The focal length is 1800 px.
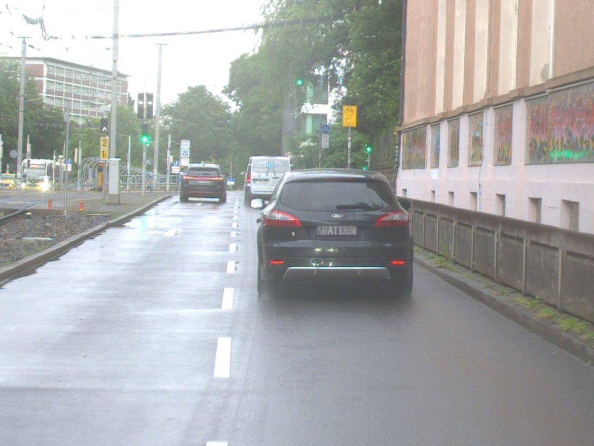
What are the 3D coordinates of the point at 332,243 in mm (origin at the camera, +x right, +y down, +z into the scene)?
(382, 217, 19518)

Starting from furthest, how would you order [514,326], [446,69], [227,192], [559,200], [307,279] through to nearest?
[227,192] > [446,69] > [559,200] > [307,279] > [514,326]

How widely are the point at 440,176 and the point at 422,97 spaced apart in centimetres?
808

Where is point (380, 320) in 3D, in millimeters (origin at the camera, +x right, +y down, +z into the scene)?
(874, 1020, 18927)

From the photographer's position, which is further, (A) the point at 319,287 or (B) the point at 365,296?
(B) the point at 365,296

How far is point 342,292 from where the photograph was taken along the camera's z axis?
22.1 metres

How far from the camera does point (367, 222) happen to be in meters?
19.7

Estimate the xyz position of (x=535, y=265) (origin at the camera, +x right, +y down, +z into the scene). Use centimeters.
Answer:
(260, 46, 1960)

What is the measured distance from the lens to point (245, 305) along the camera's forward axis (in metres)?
19.7

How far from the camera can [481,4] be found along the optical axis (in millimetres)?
45374

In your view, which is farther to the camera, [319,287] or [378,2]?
[378,2]

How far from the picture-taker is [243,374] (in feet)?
43.7

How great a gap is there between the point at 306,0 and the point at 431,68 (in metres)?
24.1

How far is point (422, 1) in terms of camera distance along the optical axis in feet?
190

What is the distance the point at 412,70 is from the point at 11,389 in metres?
54.5

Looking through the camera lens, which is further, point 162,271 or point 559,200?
point 559,200

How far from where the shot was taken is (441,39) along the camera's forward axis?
51.5m

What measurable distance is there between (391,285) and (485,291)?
158 centimetres

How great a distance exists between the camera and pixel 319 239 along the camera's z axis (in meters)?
19.8

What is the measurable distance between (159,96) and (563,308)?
59.2m

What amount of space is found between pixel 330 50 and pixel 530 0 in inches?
1400

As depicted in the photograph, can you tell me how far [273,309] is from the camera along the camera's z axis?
1928 centimetres

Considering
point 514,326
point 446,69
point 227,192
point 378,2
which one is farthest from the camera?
point 227,192
